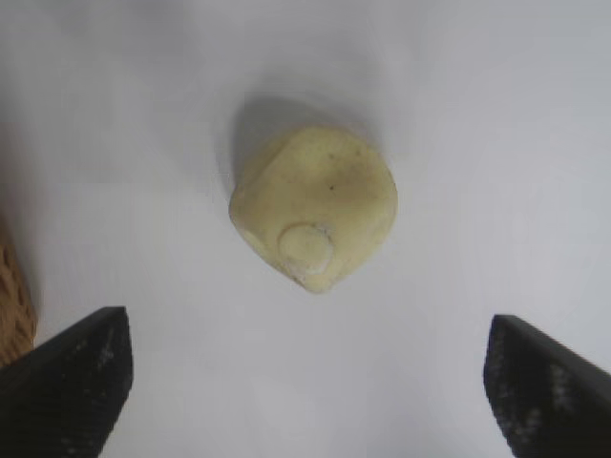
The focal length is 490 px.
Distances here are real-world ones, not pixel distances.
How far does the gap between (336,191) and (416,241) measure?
0.195 feet

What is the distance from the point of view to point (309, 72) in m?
0.186

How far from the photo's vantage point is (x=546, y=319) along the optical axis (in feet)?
0.695

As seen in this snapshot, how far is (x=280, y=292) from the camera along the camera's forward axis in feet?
0.710

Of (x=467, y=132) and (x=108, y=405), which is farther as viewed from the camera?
(x=467, y=132)

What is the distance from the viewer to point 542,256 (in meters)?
0.202

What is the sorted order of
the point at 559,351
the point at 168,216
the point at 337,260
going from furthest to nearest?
1. the point at 168,216
2. the point at 337,260
3. the point at 559,351

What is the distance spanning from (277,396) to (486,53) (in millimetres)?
177

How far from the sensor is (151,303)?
225 mm

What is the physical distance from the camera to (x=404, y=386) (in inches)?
8.97

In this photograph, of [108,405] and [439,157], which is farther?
[439,157]

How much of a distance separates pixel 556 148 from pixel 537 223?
0.031 metres

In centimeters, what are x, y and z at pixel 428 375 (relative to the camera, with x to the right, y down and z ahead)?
(5.3, 7.0, 22.5)

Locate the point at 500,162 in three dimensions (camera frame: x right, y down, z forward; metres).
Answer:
(0.074, -0.024, 0.191)

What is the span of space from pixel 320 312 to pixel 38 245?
0.132 meters

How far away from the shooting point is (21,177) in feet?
0.692

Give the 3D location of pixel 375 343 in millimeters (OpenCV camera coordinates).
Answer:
(28, 55, 221)

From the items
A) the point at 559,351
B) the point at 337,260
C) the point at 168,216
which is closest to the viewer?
the point at 559,351

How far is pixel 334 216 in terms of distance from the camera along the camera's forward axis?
158 millimetres

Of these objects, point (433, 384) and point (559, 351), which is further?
point (433, 384)

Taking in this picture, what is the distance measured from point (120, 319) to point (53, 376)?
27mm

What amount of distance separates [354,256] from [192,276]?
0.291 feet

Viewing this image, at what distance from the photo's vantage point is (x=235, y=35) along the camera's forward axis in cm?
18.4
